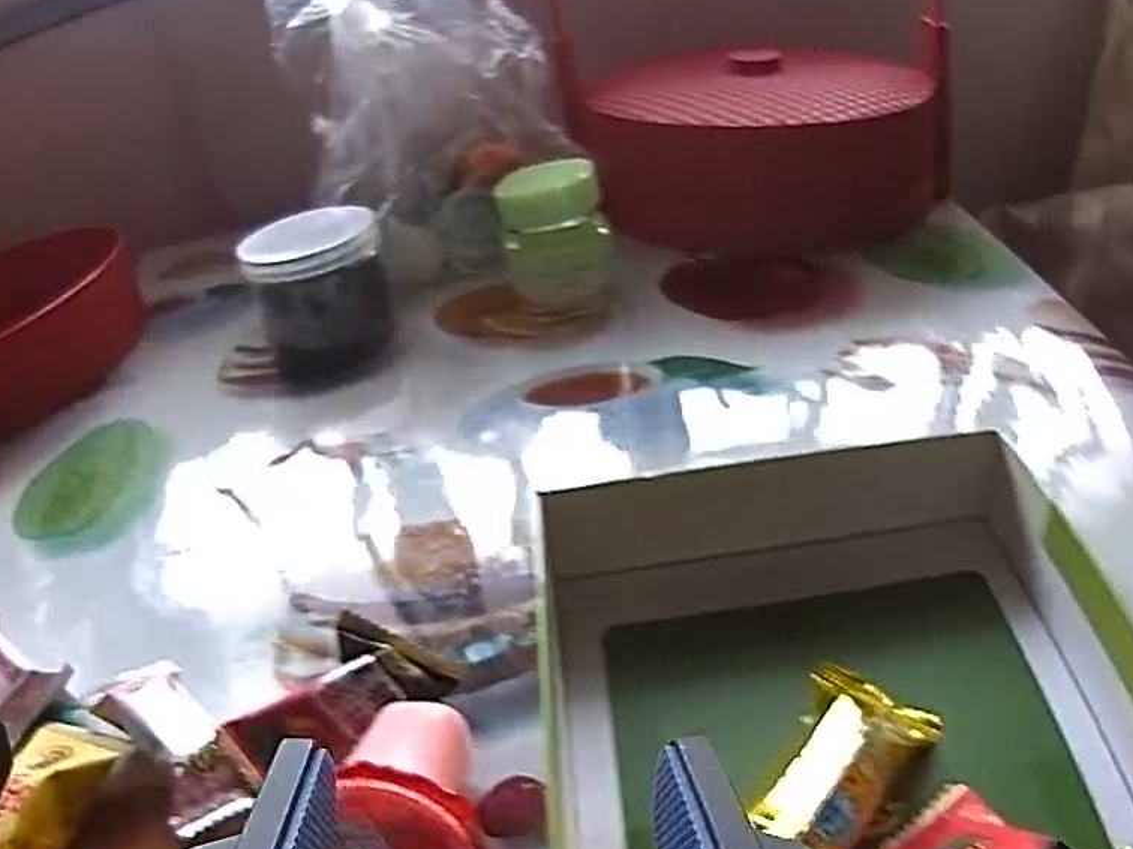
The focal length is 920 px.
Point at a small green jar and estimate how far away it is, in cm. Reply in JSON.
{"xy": [561, 244], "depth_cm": 42.1}
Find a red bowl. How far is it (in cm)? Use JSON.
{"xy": [36, 325], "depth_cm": 43.8}
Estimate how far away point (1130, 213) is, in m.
0.51
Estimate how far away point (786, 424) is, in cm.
33.4
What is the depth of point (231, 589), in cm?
31.8
